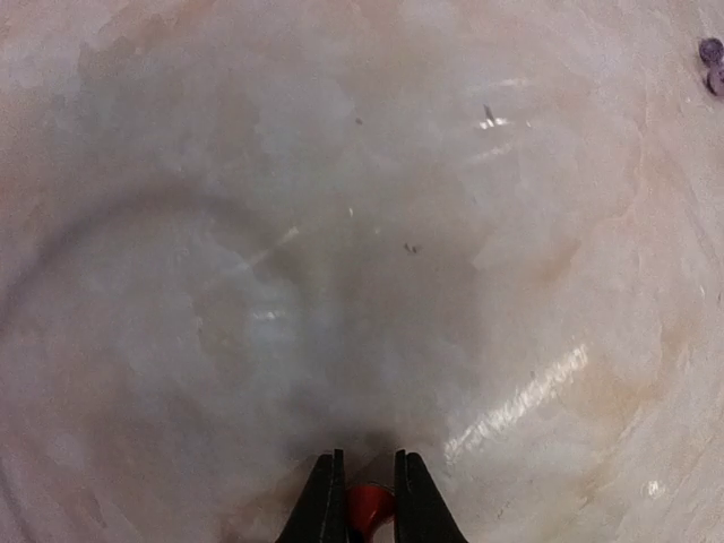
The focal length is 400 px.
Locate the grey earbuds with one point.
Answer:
(713, 66)

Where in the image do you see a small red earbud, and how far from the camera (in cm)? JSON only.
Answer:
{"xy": [369, 509], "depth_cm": 8.2}

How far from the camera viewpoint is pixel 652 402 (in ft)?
0.35

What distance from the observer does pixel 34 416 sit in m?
0.09

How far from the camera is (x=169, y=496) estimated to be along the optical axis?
3.65 inches

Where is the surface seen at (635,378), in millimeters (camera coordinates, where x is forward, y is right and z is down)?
(105, 87, 34)

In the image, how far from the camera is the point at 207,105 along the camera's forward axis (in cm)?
9.7

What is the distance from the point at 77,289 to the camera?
92 mm

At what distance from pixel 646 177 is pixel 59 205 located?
18.4 centimetres

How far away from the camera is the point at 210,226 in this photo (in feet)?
0.32

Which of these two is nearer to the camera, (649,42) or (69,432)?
(69,432)

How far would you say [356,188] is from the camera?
9.9cm

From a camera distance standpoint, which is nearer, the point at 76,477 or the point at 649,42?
the point at 76,477

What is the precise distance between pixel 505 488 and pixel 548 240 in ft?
0.24

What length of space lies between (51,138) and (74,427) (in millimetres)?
88

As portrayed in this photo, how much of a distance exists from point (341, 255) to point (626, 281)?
0.286ft

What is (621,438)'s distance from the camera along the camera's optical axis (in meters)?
0.10

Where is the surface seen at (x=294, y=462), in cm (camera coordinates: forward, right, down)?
(9.6, -1.8, 5.0)
